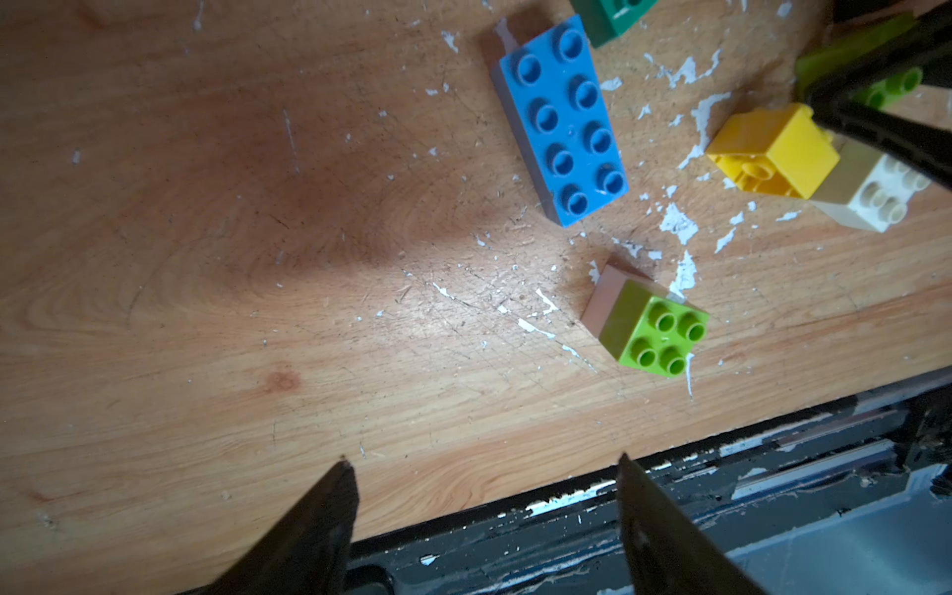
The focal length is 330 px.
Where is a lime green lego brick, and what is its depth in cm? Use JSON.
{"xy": [652, 331], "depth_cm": 14.2}
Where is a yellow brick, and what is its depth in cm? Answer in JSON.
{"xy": [771, 149], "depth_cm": 13.0}
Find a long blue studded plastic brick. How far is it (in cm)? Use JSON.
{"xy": [547, 79], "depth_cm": 12.1}
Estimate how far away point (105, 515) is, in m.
0.173
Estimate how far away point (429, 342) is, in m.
0.170
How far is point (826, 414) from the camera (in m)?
0.245
